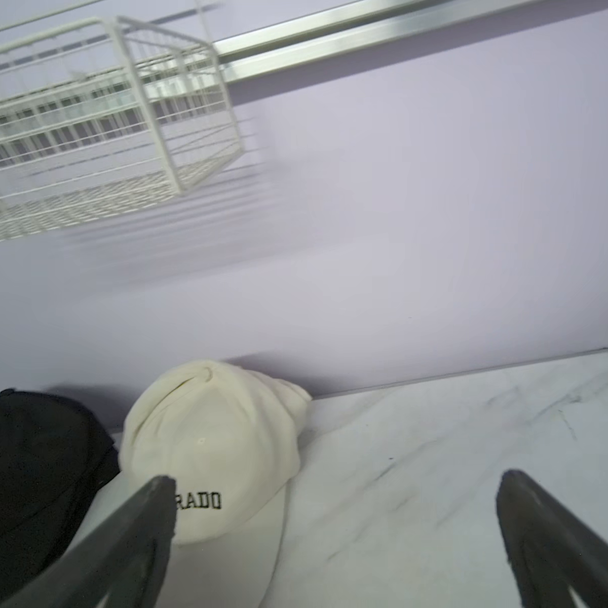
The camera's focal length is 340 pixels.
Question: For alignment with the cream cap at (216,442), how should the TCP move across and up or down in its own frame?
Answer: To line the gripper up with the cream cap at (216,442) in its own frame, it should move 11.6 cm to the left and 17.6 cm down.

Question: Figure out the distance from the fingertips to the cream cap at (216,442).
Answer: The gap between the jaw tips and the cream cap at (216,442) is about 27.3 cm.

